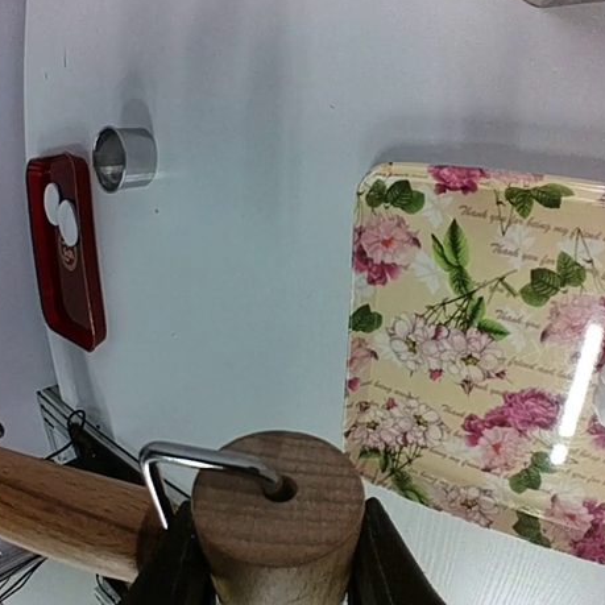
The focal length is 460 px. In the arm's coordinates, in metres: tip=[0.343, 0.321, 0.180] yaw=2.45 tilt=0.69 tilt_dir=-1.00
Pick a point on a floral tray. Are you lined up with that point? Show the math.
Floral tray: at (502, 282)
Spot straight below the gripper: (297, 516)
Offset right in the picture: about 0.002 m
Offset up in the picture: about 0.018 m
Picture right, in the arm's axes = (cos(yaw), sin(yaw)) = (cos(2.45), sin(2.45)) = (-0.770, 0.638)
Picture up, in the arm's axes = (-sin(yaw), cos(yaw)) = (-0.638, -0.770)
Move = offset right * picture right + offset up * picture up = 0.002 * (-0.770, 0.638) + 0.018 * (-0.638, -0.770) = (-0.013, -0.013) m
Goal = tip + move = (0.343, 0.321) + (-0.013, -0.013) = (0.330, 0.308) m
Length of the move = sqrt((-0.013)^2 + (-0.013)^2) = 0.018 m
Lined up (within 0.02 m)? 0.018 < 0.02, so yes
